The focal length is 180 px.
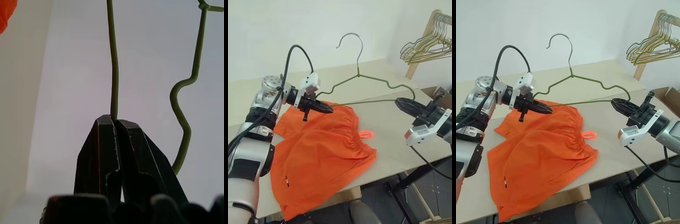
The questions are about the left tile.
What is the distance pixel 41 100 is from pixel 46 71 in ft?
0.312

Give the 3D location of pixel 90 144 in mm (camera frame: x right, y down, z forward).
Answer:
(-8, 12, 70)

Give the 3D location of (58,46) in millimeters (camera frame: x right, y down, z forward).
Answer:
(-170, -211, 581)

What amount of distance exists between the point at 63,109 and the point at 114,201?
1.824ft

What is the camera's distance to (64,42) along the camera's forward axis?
58.1cm

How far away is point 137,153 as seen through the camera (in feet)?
0.211

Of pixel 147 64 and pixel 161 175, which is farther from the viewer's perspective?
pixel 147 64

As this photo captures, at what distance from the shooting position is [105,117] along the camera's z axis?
0.089m

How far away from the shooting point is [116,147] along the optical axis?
2.61 inches

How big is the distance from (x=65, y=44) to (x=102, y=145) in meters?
0.583

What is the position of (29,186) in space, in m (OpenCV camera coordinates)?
(-0.280, 0.253, 0.607)

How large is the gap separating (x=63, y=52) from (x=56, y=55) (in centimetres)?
2.4

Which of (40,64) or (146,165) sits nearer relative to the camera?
(146,165)

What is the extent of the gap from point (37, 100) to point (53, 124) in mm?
94

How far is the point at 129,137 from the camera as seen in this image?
69 mm

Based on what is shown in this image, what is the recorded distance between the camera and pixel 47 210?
1.84 inches

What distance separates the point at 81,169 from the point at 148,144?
2.6 centimetres

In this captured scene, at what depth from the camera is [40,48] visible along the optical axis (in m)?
0.539

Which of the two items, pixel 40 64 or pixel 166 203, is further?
pixel 40 64

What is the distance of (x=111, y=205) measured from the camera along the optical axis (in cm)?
6.2

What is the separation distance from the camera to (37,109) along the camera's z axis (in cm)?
58.8
